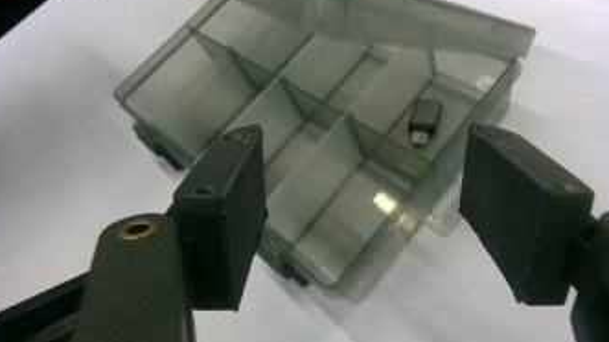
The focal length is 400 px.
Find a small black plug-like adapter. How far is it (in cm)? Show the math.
Pixel: (424, 118)
Edge pixels: (416, 143), (431, 99)
Size in the image = √((431 − 416)² + (143 − 99)²) = 46 px
Real size ≈ 2.6 cm
Distance from the camera = focal length × real size ÷ size in the image = 400 × 2.6 ÷ 46 = 22.6 cm
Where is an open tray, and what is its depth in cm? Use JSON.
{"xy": [315, 155], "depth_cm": 18.2}
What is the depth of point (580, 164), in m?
0.18
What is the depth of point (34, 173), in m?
0.30
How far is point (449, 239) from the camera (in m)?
0.19
